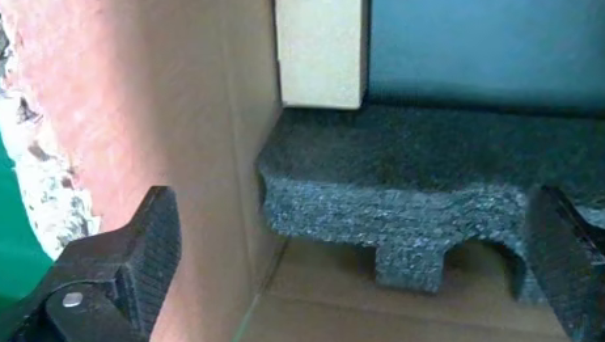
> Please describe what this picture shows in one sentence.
A gripper with two dark fingers is positioned over the inside of a cardboard box that contains a dark grey foam piece with cut-outs, a pale block-like object and a dark bluish surface.
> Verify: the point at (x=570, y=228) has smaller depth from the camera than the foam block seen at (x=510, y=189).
yep
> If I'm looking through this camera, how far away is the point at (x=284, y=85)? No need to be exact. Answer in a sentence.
The distance from the camera to the point at (x=284, y=85) comes out to 350 mm.
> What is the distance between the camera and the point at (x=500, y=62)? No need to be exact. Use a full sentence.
The z-distance from the camera to the point at (x=500, y=62) is 349 mm.
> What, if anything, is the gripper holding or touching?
The gripper does not appear to be holding anything.
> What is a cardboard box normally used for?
Storing or shipping goods.
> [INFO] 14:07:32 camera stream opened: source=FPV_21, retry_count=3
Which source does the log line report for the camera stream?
FPV_21
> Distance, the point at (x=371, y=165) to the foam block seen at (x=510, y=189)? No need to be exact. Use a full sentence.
The direct distance between the point at (x=371, y=165) and the foam block seen at (x=510, y=189) works out to 74 mm.
